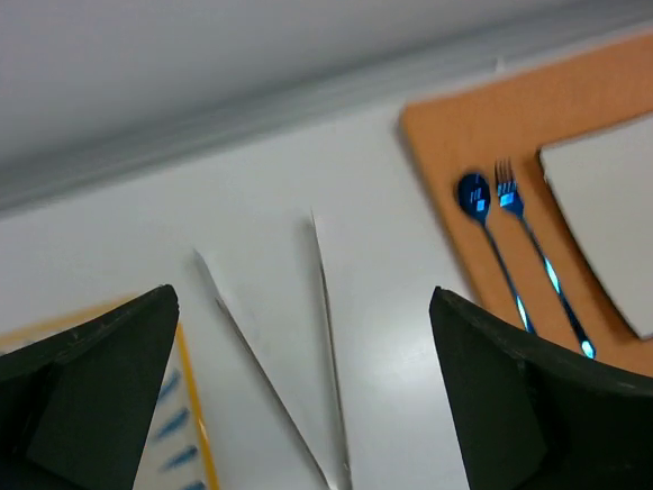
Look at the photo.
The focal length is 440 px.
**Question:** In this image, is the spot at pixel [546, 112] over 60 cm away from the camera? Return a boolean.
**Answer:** False

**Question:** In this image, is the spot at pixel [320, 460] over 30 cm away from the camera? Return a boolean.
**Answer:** True

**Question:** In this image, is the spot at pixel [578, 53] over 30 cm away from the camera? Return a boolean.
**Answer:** True

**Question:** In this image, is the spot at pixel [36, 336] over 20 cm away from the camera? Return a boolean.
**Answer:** True

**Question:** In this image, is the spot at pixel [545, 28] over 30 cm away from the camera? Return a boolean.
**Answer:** True

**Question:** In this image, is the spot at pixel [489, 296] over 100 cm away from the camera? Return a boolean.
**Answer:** False

